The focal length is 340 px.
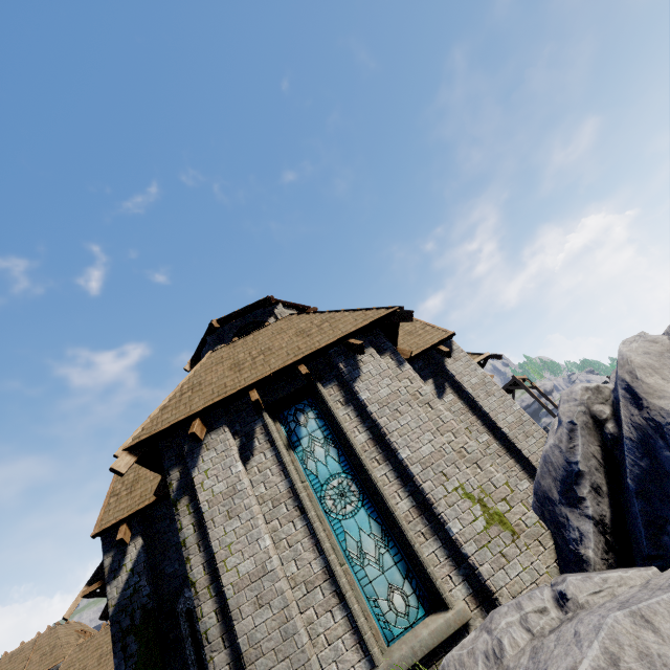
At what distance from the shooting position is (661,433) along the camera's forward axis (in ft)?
17.1

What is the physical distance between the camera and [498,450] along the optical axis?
31.6ft

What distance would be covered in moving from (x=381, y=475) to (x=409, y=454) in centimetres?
71

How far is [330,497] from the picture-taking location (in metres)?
6.73

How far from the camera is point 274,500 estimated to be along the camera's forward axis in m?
6.62

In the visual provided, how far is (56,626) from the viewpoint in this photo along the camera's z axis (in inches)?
1135

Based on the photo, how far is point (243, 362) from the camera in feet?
29.7

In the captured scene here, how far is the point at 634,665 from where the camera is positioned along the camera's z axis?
3.04 meters

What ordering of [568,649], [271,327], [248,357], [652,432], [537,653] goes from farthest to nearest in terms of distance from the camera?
1. [271,327]
2. [248,357]
3. [652,432]
4. [537,653]
5. [568,649]

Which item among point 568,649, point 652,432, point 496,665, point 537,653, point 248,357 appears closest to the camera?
point 568,649

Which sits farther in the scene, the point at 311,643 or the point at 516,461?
the point at 516,461

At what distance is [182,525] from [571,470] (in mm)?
7248

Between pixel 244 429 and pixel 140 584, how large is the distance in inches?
199

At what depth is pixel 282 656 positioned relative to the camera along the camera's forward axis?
5.13 metres

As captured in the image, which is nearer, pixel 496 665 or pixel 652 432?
pixel 496 665

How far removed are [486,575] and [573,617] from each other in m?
1.38

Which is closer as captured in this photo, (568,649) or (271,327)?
(568,649)

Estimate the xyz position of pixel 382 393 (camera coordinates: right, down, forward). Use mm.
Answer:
(1070, 1305, 7523)

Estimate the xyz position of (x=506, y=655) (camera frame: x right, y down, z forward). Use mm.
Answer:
(2158, 4045, 4223)

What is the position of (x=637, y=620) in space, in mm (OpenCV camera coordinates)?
(3027, 2859, 3357)

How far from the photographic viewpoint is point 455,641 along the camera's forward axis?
520 centimetres

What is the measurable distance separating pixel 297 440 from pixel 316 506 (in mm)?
1434

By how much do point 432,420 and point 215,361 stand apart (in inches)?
251
